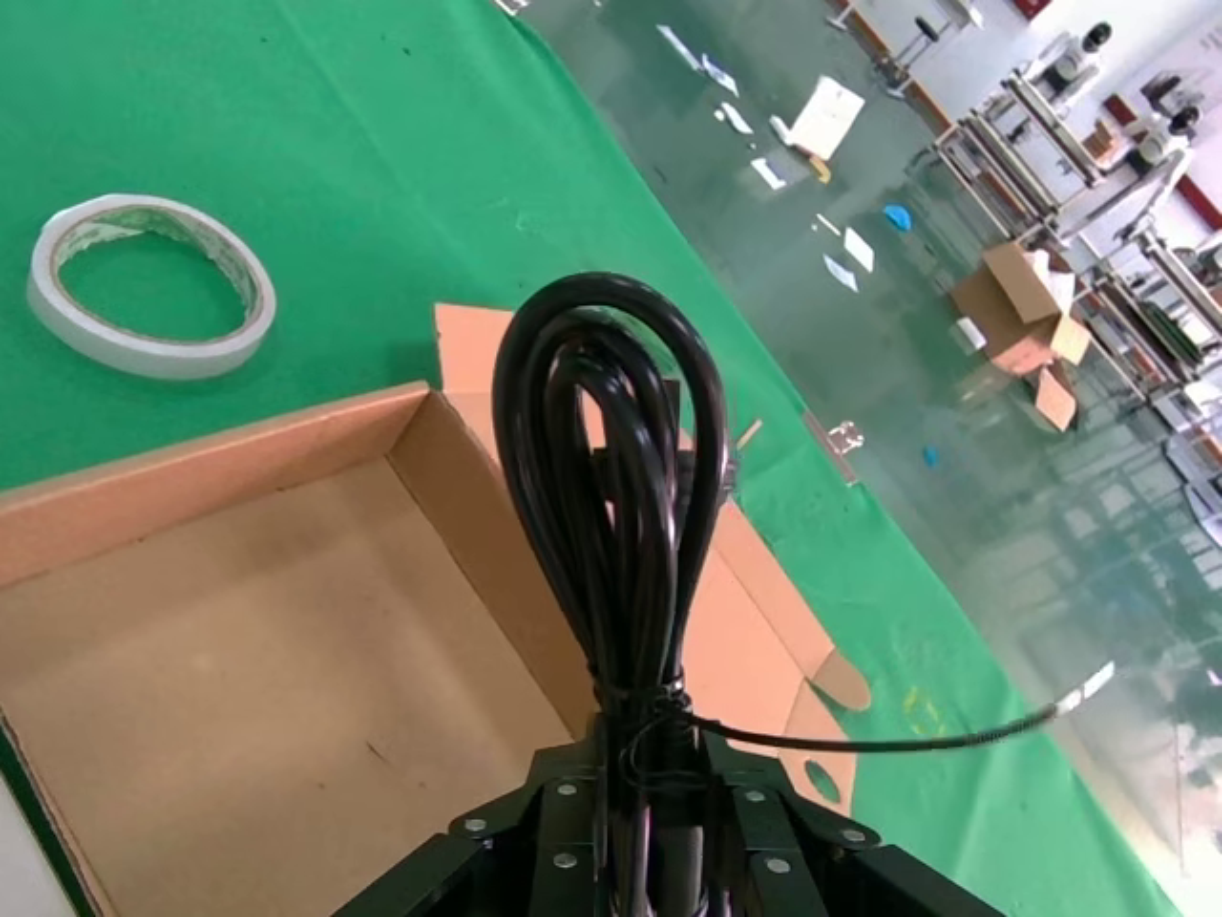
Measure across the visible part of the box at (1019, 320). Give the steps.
True span ~ 57.4 cm
Edge pixels: (977, 269), (1051, 359)
Span in the image = sqrt((1051 - 977)**2 + (359 - 269)**2) = 117 px
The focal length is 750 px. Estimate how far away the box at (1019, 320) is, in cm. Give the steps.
Depth = focal length * true span / span in the image = 750 * 57.4 / 117 = 367.9 cm
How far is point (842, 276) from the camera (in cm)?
319.8
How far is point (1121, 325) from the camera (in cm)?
522.7
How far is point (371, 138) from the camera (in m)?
0.479
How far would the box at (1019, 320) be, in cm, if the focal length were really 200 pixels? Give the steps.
Depth = focal length * true span / span in the image = 200 * 57.4 / 117 = 98.1 cm
